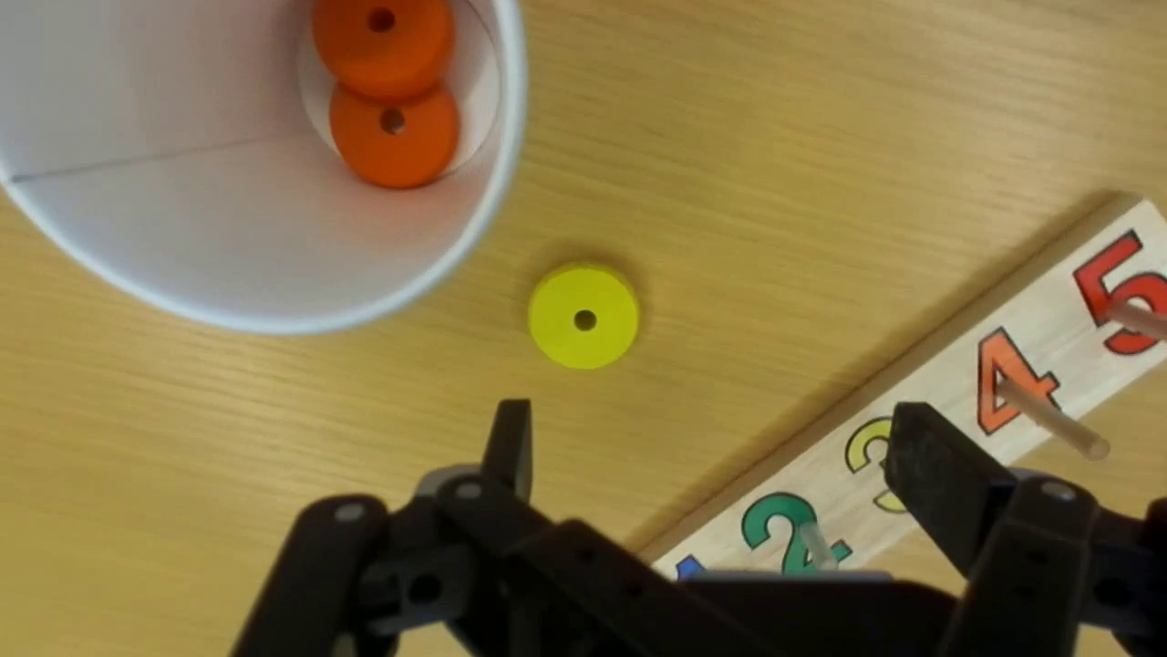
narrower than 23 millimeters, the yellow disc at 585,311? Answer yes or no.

No.

